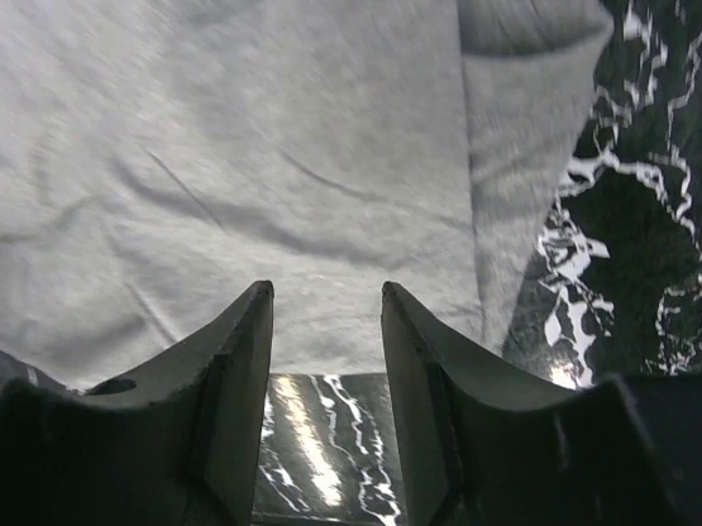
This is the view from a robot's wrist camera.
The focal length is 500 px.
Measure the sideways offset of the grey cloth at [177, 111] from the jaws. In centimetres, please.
Left: 6.6 centimetres
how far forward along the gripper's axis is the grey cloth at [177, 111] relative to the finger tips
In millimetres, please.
Around 102 millimetres
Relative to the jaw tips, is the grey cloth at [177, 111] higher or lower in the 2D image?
Higher
